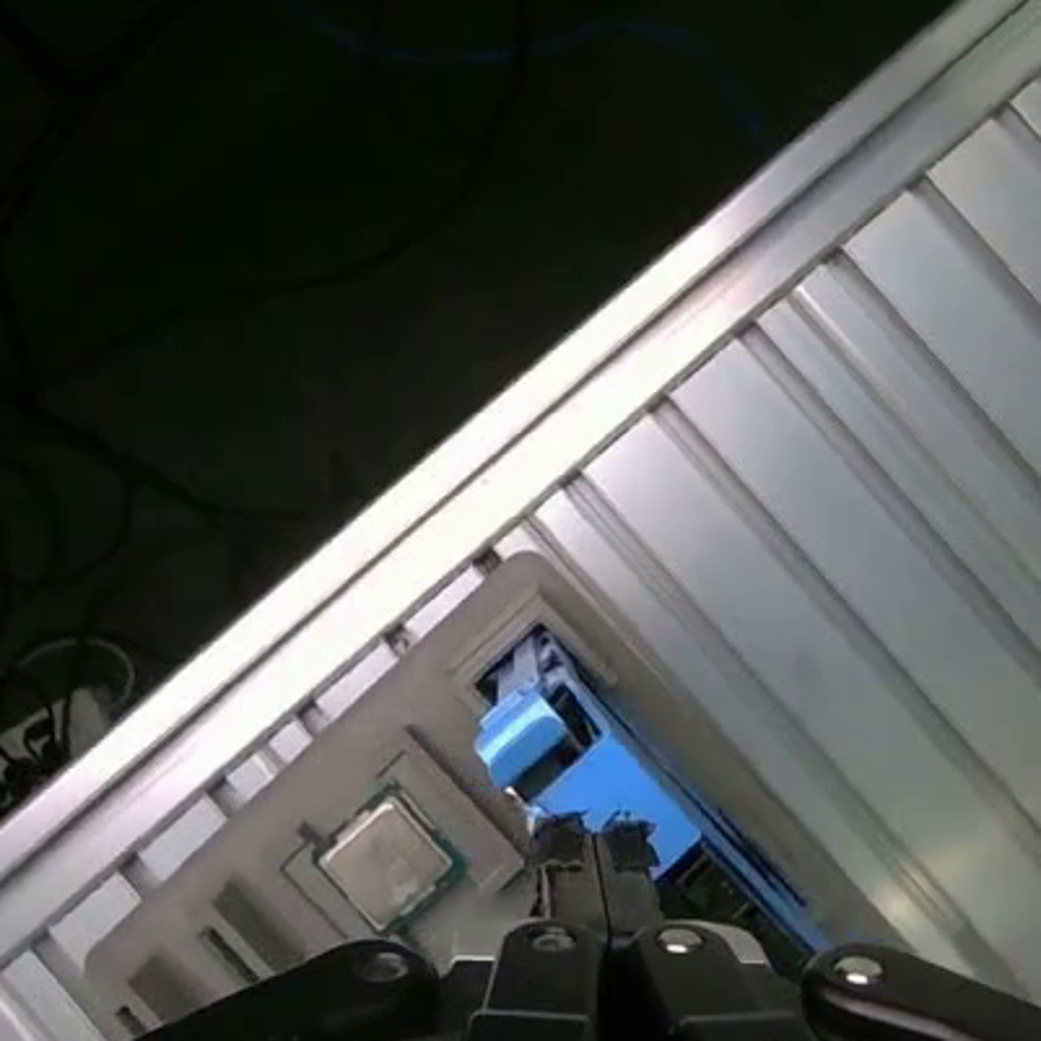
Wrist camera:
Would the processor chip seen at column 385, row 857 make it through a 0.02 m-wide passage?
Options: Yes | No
No
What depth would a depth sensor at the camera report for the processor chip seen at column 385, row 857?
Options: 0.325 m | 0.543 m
0.325 m
